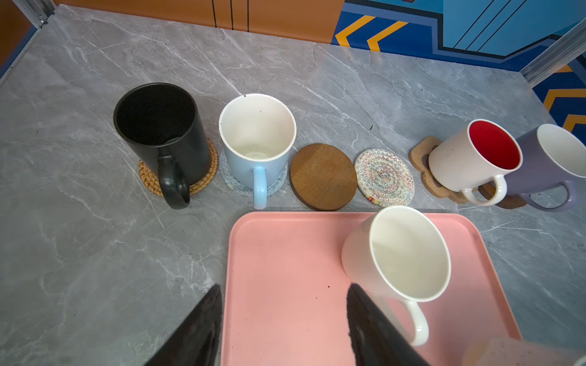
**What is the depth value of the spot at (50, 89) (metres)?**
It's roughly 0.324 m from the lens.

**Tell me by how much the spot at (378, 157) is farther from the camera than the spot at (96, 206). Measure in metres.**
The spot at (378, 157) is farther by 0.094 m.

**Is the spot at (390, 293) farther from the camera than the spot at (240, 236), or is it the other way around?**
The spot at (240, 236).

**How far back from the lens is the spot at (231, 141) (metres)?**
0.253 m from the camera.

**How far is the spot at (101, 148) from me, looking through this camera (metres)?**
Somewhere near 0.298 m.

